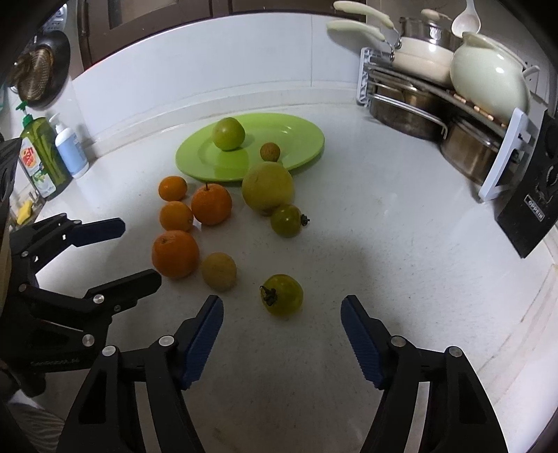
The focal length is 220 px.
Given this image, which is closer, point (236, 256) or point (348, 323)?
point (348, 323)

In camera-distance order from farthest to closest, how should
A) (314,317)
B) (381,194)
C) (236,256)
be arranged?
(381,194) → (236,256) → (314,317)

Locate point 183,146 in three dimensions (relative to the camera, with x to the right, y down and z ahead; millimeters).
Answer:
(-155, -146, 289)

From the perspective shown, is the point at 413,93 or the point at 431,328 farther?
the point at 413,93

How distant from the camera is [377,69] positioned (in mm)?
320

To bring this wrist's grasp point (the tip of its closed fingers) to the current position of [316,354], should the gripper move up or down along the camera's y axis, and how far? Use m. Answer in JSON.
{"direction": "down", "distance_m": 0.042}

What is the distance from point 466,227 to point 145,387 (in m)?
0.371

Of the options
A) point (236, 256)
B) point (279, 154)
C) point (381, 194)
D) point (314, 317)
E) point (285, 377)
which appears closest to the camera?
point (285, 377)

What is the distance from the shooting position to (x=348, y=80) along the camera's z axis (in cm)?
42.2

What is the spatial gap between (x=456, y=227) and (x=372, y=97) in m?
0.271

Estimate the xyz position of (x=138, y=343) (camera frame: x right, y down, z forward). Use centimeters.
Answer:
(-11.7, 8.4, 13.1)

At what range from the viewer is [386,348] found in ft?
0.221

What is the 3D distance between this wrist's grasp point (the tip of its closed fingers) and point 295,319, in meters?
0.029

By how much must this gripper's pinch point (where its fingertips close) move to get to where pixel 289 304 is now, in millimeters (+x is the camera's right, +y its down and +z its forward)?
(3, 5, 4)

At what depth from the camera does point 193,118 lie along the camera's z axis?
41.1cm

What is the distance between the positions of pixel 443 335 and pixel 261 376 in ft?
0.480

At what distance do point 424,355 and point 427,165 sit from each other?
1.083 ft

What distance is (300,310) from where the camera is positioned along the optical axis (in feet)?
0.495

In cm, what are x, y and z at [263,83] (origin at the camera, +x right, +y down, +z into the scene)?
(-4.3, -36.2, 40.1)

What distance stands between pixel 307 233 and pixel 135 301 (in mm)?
151

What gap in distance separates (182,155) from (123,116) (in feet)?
1.005

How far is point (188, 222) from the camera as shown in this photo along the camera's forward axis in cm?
18.8

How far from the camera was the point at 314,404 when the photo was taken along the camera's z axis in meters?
0.108

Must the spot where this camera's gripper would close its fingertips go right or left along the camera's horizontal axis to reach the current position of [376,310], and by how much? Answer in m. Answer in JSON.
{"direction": "right", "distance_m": 0.071}

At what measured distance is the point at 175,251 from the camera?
0.150 meters

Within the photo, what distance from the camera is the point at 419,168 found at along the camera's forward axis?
27.2cm
